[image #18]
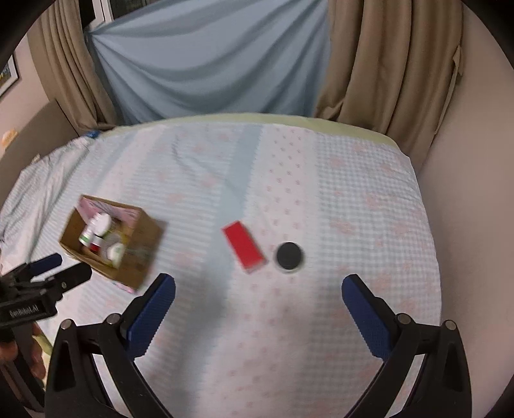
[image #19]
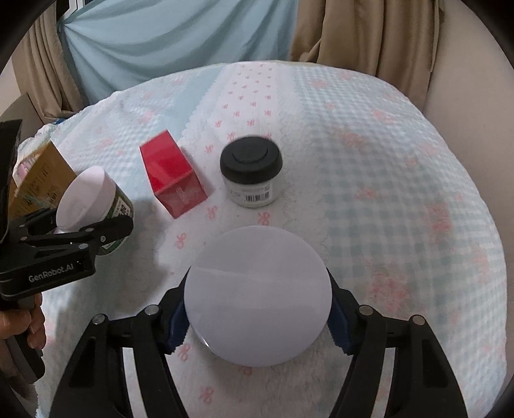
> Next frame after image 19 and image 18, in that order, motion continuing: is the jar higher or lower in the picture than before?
lower
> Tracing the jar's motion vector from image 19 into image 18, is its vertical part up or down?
down
